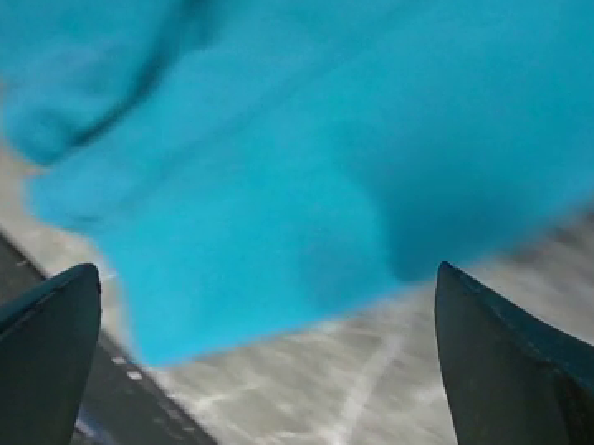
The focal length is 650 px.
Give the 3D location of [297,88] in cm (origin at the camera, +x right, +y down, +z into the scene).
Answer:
(0.0, -4.0, 19.4)

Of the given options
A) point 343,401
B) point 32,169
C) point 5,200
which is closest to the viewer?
point 343,401

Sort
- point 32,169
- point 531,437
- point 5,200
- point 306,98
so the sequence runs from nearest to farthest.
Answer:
point 531,437 → point 306,98 → point 32,169 → point 5,200

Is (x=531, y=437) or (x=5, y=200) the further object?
(x=5, y=200)

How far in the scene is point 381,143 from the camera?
18.6 cm

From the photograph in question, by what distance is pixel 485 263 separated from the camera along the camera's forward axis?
0.615 ft

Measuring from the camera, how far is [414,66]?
0.564 feet

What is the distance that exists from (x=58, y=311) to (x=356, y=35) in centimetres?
10.7

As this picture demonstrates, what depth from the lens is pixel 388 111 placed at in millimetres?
181

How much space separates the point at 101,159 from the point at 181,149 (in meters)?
0.038

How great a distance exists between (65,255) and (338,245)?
162 millimetres

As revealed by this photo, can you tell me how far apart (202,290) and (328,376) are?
0.186 ft

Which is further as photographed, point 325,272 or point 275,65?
point 325,272

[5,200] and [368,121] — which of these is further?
[5,200]

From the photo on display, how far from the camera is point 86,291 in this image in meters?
0.138

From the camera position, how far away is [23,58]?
0.249 m

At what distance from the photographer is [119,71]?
22.5cm

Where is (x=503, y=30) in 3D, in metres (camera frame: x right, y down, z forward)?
(0.050, -0.046, 0.156)

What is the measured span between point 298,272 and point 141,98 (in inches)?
3.26

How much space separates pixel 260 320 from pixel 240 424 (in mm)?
72

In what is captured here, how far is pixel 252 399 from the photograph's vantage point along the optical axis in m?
0.273

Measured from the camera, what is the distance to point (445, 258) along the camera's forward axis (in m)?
0.188

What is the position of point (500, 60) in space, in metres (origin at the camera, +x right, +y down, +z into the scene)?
(0.050, -0.040, 0.159)
